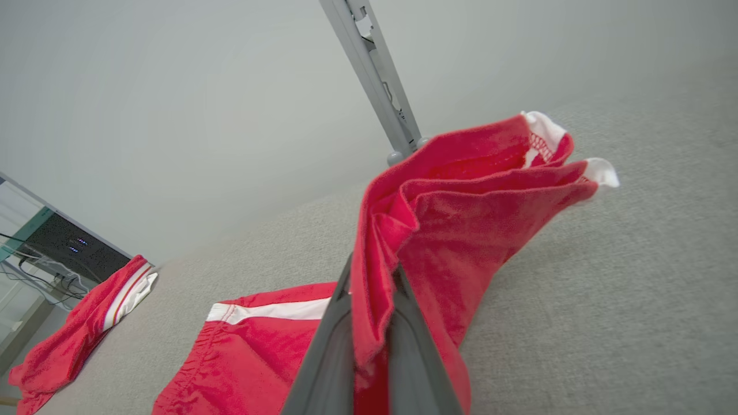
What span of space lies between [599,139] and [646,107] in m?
0.06

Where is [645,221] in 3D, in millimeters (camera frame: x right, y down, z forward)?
(179, 10, 177)

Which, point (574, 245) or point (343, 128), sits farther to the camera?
point (343, 128)

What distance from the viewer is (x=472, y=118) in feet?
1.88

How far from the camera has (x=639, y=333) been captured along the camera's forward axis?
0.459 feet

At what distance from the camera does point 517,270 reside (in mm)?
192

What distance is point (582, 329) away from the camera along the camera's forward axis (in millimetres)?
152

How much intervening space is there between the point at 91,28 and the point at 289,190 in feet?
1.55

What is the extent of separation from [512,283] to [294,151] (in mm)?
557

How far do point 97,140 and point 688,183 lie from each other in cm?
97.7

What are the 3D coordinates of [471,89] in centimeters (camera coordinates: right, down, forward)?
(19.9, -21.9, 53.3)

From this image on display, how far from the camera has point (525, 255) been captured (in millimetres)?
197

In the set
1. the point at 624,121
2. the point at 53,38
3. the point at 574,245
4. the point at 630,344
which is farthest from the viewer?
the point at 53,38

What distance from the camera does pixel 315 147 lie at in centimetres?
64.0

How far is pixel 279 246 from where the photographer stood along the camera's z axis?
351 millimetres

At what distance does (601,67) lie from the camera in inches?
18.83

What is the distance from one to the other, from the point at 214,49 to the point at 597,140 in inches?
23.27

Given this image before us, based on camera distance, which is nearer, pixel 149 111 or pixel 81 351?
pixel 81 351

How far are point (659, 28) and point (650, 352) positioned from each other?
563 millimetres

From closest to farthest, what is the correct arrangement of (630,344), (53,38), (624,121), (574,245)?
(630,344)
(574,245)
(624,121)
(53,38)

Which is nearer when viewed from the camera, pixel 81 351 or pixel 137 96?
pixel 81 351

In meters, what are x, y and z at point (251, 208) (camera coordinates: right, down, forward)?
(-0.311, 0.007, 0.782)

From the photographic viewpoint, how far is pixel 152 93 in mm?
574
